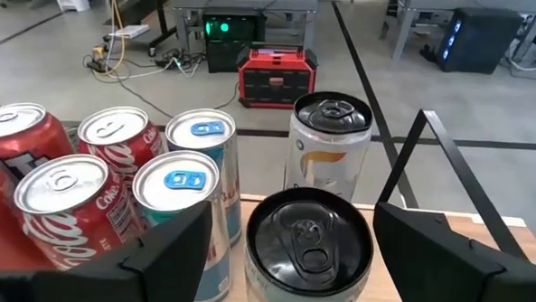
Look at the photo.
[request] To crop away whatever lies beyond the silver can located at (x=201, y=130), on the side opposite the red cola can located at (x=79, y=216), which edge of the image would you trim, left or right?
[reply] right
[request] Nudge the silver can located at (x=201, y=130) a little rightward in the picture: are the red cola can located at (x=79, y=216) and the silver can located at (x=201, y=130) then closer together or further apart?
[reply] further apart
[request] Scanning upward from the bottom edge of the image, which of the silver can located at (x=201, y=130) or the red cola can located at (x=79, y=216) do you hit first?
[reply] the red cola can
